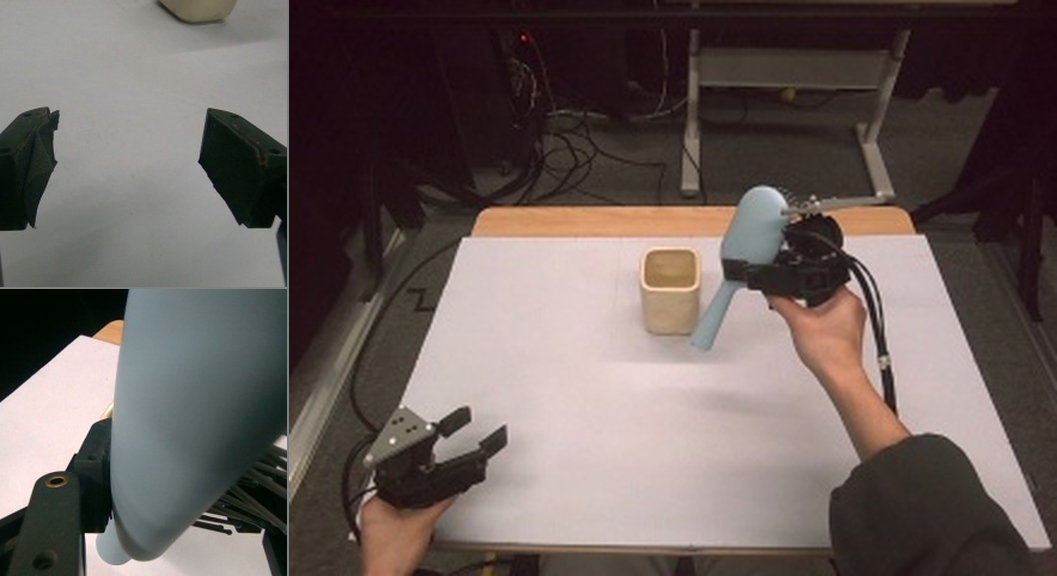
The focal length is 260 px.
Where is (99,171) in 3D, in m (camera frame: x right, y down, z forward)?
(-0.027, 0.017, 0.154)

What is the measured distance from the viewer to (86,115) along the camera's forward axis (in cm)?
18.2

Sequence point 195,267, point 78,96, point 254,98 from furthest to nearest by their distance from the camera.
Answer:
point 254,98, point 78,96, point 195,267

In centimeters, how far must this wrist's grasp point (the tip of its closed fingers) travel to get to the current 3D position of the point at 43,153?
3.5

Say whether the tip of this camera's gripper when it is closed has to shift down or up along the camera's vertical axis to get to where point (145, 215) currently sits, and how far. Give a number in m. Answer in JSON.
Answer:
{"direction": "down", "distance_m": 0.044}

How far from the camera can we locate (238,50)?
0.982ft

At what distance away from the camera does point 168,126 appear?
19.4cm

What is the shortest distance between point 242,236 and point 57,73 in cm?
17.4

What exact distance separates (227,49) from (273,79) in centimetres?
5.9

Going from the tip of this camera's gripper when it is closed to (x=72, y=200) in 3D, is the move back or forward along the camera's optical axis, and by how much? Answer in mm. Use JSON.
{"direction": "forward", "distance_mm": 30}

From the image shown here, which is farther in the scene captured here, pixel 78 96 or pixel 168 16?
pixel 168 16

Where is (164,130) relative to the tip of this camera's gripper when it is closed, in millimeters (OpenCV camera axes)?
(22, -5, 83)

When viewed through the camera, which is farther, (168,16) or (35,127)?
(168,16)

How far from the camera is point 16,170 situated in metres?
0.070

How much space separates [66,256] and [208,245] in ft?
0.242

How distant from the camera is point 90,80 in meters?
0.208

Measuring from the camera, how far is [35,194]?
86 mm

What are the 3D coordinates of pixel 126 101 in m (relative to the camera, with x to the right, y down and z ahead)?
(-0.014, -0.033, 0.202)

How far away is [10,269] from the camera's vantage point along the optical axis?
0.109 metres

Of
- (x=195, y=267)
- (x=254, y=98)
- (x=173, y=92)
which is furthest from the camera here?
(x=254, y=98)

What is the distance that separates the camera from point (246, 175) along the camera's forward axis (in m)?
0.086

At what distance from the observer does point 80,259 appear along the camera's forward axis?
120 millimetres

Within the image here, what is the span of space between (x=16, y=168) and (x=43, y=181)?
2.4cm

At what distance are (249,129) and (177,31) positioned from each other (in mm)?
240

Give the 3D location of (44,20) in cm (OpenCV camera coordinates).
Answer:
(-10.1, -12.5, 25.5)

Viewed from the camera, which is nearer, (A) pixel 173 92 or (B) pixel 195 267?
(B) pixel 195 267
